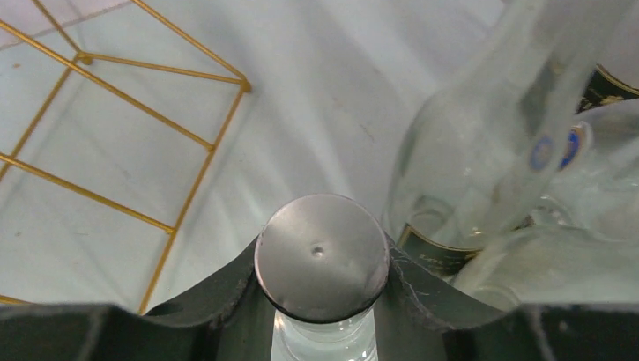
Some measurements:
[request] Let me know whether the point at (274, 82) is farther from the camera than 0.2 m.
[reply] Yep
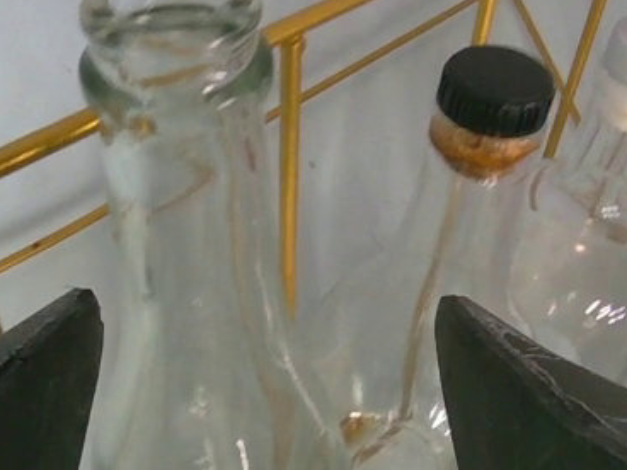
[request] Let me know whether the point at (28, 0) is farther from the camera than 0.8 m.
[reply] Nope
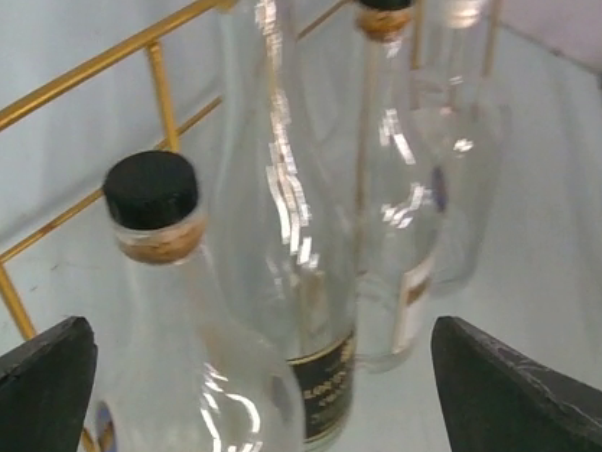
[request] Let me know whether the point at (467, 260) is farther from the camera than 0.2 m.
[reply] Yep
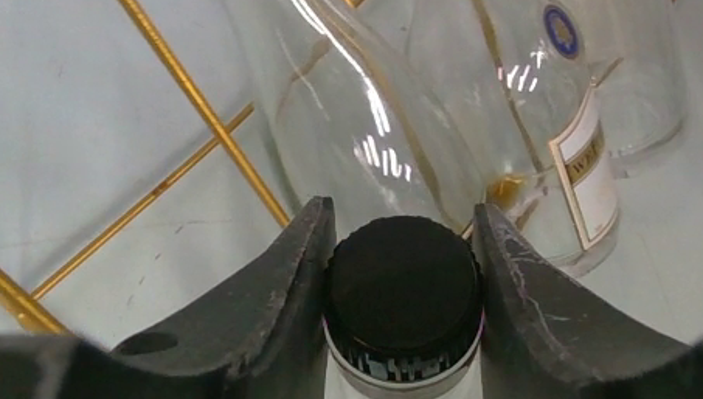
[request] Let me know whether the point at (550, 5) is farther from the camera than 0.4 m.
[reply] Nope
